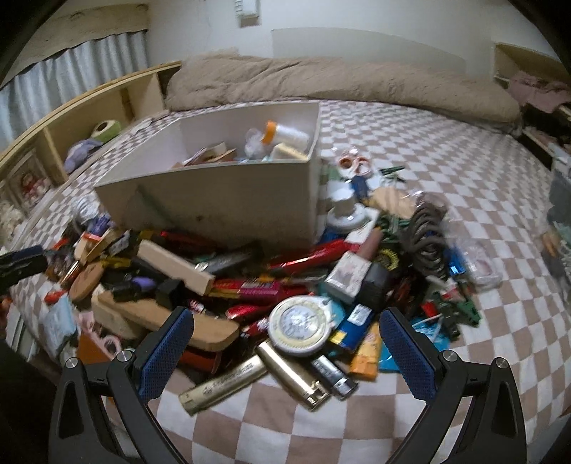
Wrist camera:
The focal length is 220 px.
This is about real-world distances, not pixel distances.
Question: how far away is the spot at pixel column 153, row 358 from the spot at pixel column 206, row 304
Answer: roughly 141 mm

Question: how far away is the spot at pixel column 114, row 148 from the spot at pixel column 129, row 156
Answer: roughly 646 mm

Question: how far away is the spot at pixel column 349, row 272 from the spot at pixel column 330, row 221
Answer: roughly 83 mm

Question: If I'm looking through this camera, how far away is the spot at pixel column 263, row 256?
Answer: roughly 225 mm

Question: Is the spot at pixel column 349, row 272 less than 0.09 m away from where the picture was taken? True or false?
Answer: false

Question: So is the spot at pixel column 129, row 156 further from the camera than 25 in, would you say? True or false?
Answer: false

